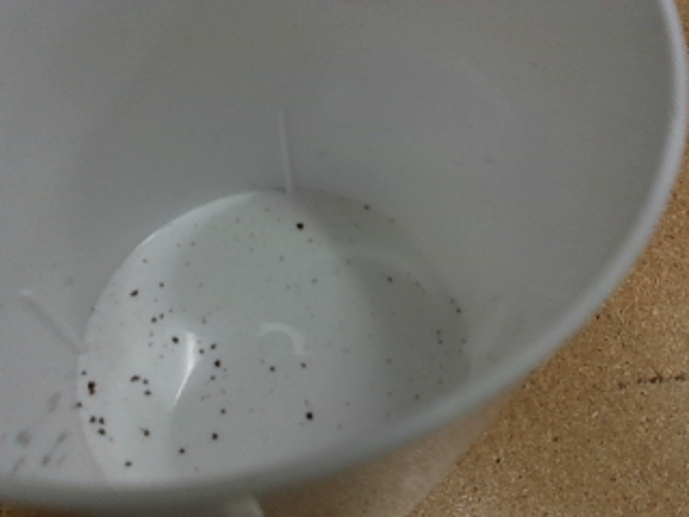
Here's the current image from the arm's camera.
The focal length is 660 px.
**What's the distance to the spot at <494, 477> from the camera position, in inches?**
9 inches

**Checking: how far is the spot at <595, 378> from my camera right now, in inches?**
10 inches

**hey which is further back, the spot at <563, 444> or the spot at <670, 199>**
the spot at <670, 199>

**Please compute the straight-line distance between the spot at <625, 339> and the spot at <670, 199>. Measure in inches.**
3 inches

